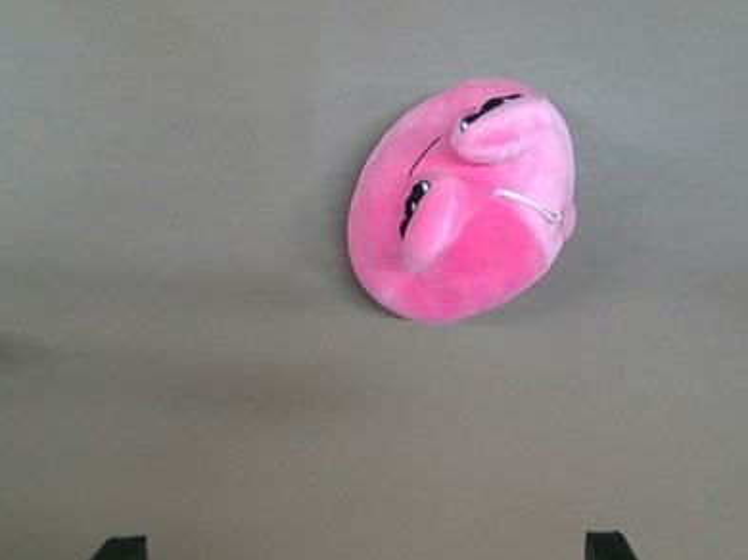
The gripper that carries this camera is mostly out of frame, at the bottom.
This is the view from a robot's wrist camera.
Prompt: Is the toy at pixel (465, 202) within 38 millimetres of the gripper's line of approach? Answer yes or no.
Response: no

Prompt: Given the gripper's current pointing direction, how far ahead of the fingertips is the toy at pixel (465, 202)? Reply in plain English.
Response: In the gripper's forward direction, the gap from the tips to the toy at pixel (465, 202) measures 30.4 centimetres.

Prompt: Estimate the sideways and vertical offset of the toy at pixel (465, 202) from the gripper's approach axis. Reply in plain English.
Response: To line the gripper up with the toy at pixel (465, 202) in its own frame, it should move 4.3 centimetres to the right and 7.0 centimetres up.

